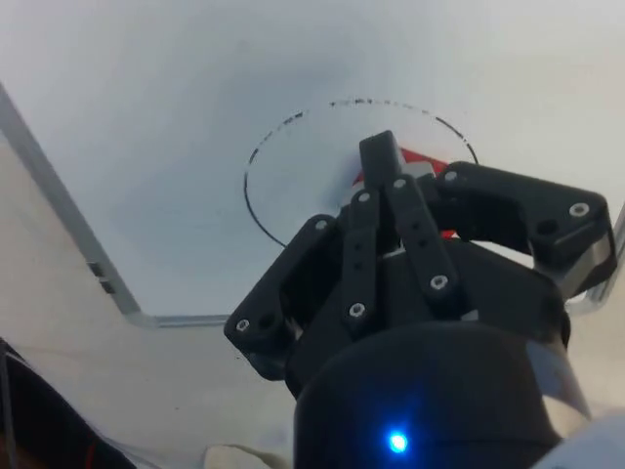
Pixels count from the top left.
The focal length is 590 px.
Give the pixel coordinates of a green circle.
not in the image
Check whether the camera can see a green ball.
no
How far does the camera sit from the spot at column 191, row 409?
roughly 69.9 cm
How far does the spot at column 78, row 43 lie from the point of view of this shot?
roughly 32.5 cm
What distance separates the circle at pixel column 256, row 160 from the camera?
roughly 38.1 cm
